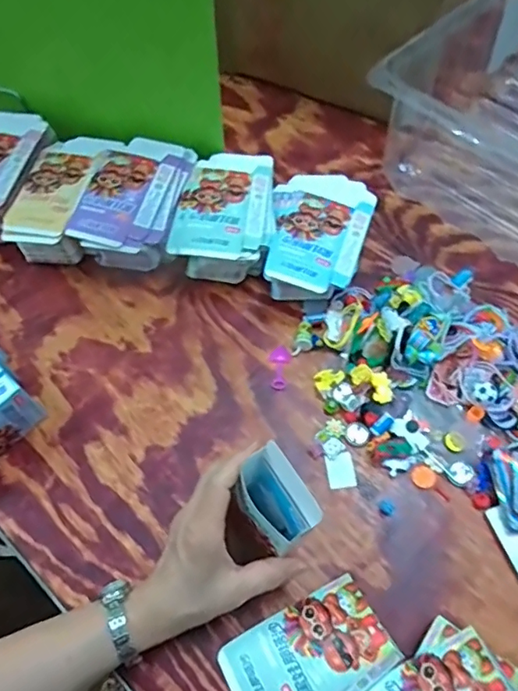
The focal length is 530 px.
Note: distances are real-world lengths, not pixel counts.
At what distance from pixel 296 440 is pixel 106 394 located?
0.191m

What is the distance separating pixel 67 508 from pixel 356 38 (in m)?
0.645

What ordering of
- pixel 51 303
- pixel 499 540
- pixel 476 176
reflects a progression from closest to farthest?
pixel 499 540 → pixel 51 303 → pixel 476 176

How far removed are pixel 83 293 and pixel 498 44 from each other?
2.028ft

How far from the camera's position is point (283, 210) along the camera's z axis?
57.3 cm

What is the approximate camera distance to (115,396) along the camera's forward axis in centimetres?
52.0

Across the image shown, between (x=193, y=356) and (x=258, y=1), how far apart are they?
44.6cm

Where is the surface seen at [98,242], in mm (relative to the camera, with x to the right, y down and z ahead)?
(-166, -107, 545)

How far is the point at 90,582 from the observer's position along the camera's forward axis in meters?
0.442

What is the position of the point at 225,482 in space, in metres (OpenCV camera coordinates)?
(-0.024, 0.101, 0.390)

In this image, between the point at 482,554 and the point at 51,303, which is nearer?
the point at 482,554

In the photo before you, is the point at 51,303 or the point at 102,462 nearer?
the point at 102,462

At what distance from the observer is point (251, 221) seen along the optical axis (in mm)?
555

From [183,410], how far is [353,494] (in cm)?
17.9

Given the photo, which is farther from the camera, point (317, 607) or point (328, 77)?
point (328, 77)

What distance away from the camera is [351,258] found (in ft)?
1.788

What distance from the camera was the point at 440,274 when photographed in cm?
58.9

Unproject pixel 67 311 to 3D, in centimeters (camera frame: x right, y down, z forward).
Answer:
(-20.7, -3.7, 56.9)

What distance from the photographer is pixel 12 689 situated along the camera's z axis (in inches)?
13.26

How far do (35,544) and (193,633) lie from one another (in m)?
0.156

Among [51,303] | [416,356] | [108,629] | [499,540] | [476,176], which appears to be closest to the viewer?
[108,629]

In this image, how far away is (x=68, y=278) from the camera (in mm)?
592

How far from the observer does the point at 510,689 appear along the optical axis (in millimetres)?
335
